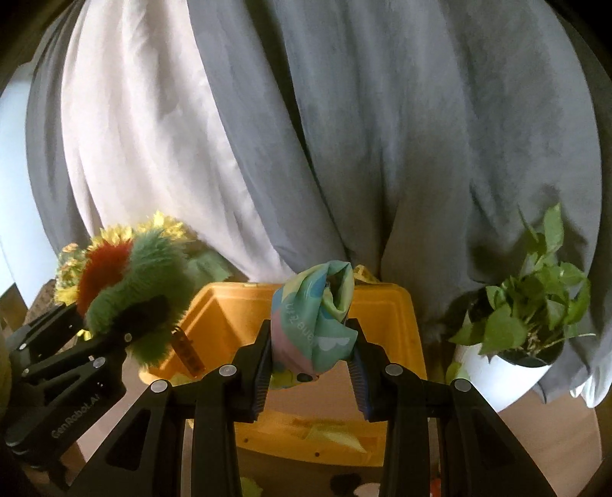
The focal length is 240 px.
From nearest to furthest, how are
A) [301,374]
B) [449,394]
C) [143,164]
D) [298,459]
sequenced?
[449,394] → [301,374] → [298,459] → [143,164]

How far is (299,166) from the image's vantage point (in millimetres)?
257

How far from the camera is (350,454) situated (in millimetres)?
209

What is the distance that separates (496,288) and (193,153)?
0.449 metres

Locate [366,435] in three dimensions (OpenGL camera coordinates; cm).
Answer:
(4.1, -12.3, -13.2)

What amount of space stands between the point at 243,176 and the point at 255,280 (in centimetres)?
18.2

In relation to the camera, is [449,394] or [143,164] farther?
[143,164]

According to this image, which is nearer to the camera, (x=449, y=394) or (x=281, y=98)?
(x=449, y=394)

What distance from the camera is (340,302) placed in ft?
0.346

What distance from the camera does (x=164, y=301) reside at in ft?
0.371

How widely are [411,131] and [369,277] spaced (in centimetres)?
18.0

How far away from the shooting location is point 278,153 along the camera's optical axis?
24.9 centimetres

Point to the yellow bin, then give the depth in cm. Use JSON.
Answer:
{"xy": [394, 306], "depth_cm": 27.9}

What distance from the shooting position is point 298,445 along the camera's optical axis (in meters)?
0.226

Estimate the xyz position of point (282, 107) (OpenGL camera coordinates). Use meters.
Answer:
(-0.029, 0.173, -0.221)

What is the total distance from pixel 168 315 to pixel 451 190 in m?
0.264

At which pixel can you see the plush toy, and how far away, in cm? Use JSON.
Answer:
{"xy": [134, 283], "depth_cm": 10.1}

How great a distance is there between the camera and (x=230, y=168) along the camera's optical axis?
0.362 metres

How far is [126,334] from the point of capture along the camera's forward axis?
9.1 cm

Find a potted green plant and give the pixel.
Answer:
(532, 306)
